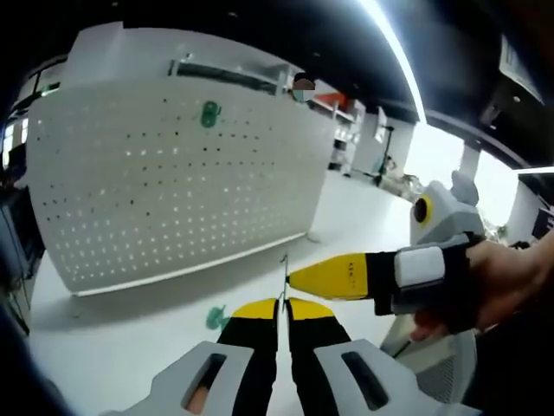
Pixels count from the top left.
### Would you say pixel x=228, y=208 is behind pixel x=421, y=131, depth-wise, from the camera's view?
No.

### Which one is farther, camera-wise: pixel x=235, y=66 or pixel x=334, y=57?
Pixel x=334, y=57.

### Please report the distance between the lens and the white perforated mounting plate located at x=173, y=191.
0.27m.

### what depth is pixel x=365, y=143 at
4.45m.

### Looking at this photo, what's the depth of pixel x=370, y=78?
2.68m.

